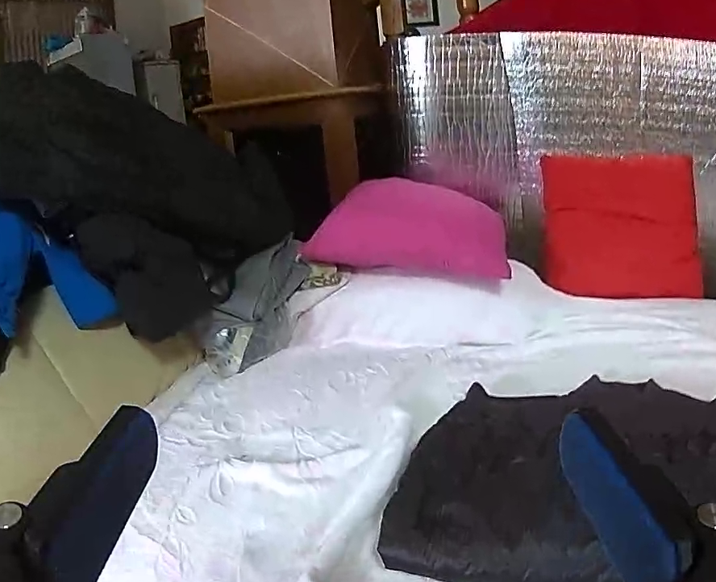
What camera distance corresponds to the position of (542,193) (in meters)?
1.23

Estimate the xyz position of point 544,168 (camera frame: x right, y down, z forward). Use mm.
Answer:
(485, -315, 1191)

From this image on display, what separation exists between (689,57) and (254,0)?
1121mm

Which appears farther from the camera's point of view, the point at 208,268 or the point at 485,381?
the point at 208,268

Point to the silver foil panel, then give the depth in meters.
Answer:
[600, 88], 1.073 meters

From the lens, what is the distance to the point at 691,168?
1035 millimetres

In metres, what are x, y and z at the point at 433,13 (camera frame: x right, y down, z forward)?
(0.695, -2.523, 3.970)

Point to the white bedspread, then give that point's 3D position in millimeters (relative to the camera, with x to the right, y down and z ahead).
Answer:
(277, 442), at (-112, 214, 666)

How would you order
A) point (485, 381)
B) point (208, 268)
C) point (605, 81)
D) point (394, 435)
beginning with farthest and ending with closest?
point (605, 81)
point (208, 268)
point (485, 381)
point (394, 435)

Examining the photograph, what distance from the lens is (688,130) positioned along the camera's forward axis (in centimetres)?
101.0

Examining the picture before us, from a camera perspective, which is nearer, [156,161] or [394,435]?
[394,435]

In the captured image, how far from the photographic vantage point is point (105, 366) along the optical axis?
717mm

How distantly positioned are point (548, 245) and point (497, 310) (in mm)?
329

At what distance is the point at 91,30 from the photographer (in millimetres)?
3486

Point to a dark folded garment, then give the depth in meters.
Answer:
[527,491], 0.452 meters

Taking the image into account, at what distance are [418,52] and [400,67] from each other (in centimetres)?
6.6

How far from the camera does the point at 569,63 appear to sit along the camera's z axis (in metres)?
1.07

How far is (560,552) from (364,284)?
2.251ft

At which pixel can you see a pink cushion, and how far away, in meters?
[410, 229], 0.932 meters

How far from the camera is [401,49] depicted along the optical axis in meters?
1.21

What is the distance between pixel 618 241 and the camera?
103.6 centimetres

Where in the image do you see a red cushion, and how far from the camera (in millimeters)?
(620, 225), 1050 millimeters
